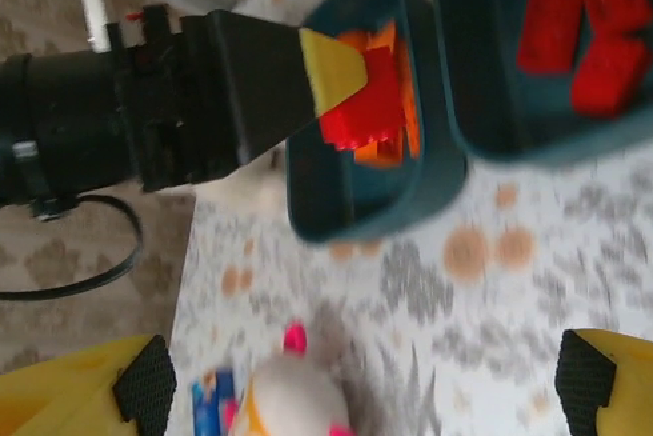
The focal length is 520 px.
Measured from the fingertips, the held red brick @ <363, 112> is 15.3 cm away.
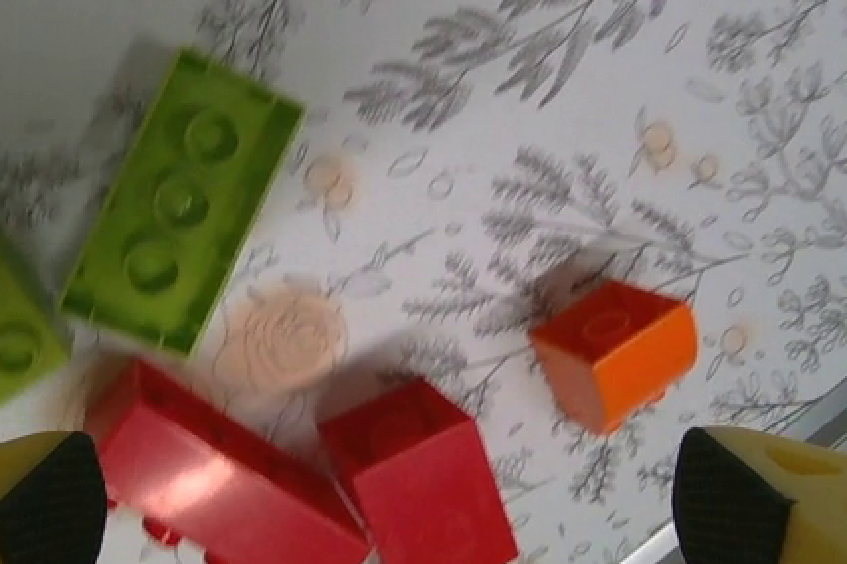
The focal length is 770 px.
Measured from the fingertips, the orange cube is 11.1 cm away.
